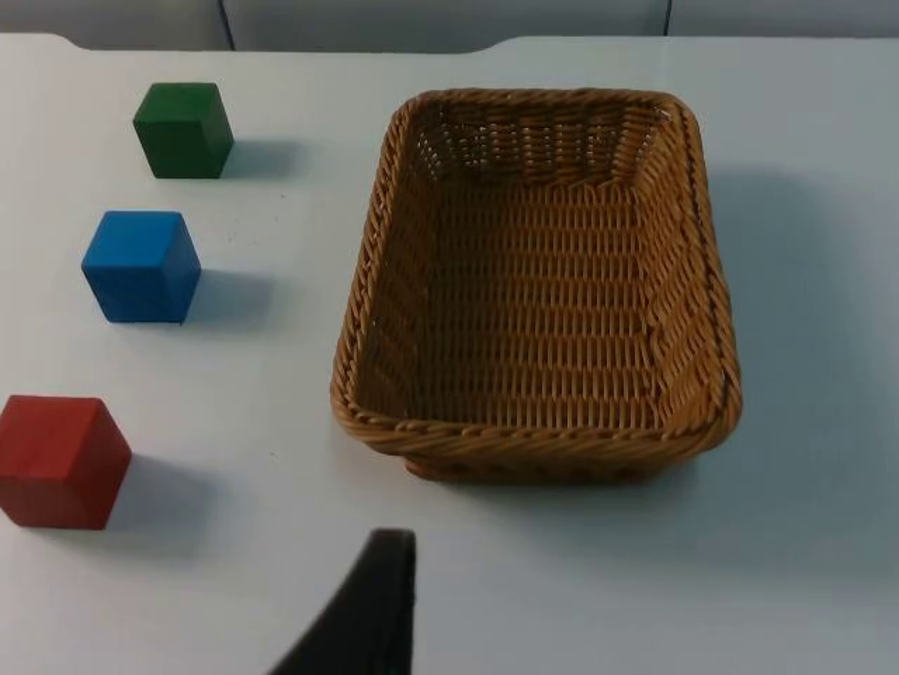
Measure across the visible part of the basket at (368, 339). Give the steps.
Real size ~ 19.8 cm
Endpoints: (351, 286), (726, 286)
Apparent size = 726 - 351 = 375 px
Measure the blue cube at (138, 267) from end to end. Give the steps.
Real size ~ 7.5 cm
Endpoints: (82, 267), (200, 267)
Apparent size = 200 - 82 = 118 px
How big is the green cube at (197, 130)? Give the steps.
Real size ~ 7.1 cm
Endpoints: (135, 130), (231, 130)
Apparent size = 231 - 135 = 96 px
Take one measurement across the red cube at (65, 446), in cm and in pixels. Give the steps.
Real size ~ 6.7 cm
Endpoints: (63, 527), (67, 396)
Apparent size = sqrt((67 - 63)**2 + (527 - 396)**2) = 131 px
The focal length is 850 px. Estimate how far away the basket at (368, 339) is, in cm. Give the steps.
Distance from the camera = focal length * real size / apparent size = 850 * 19.8 / 375 = 44.9 cm
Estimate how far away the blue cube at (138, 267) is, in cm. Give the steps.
Distance from the camera = focal length * real size / apparent size = 850 * 7.5 / 118 = 54.0 cm
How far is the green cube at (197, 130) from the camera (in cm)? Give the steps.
Distance from the camera = focal length * real size / apparent size = 850 * 7.1 / 96 = 62.9 cm
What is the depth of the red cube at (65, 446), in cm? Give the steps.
Distance from the camera = focal length * real size / apparent size = 850 * 6.7 / 131 = 43.5 cm
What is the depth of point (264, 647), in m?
0.401
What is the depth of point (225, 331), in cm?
53.8
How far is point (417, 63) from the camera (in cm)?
73.5
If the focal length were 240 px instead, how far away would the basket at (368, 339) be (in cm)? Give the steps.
Distance from the camera = focal length * real size / apparent size = 240 * 19.8 / 375 = 12.7 cm
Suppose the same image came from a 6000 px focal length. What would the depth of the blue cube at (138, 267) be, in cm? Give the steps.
Distance from the camera = focal length * real size / apparent size = 6000 * 7.5 / 118 = 381.4 cm
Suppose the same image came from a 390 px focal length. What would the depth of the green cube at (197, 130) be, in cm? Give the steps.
Distance from the camera = focal length * real size / apparent size = 390 * 7.1 / 96 = 28.8 cm
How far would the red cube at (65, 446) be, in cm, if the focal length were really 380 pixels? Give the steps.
Distance from the camera = focal length * real size / apparent size = 380 * 6.7 / 131 = 19.4 cm
